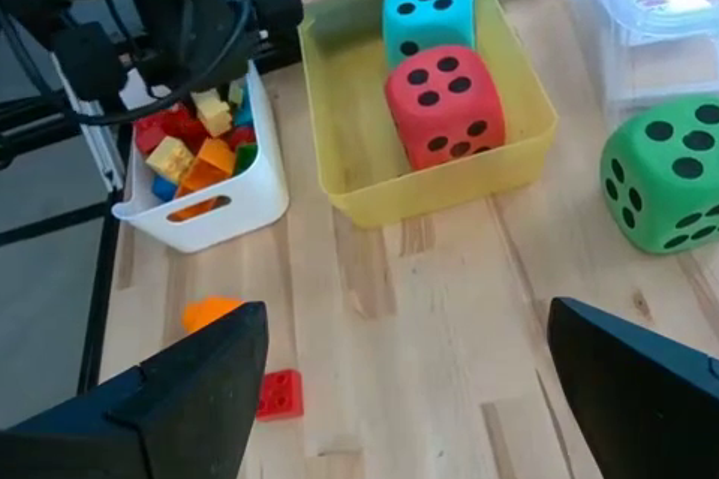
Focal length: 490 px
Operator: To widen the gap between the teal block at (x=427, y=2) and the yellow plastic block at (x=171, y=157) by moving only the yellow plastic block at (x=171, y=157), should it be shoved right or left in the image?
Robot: left
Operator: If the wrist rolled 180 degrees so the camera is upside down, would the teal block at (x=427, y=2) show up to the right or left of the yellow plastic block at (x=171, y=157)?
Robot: left
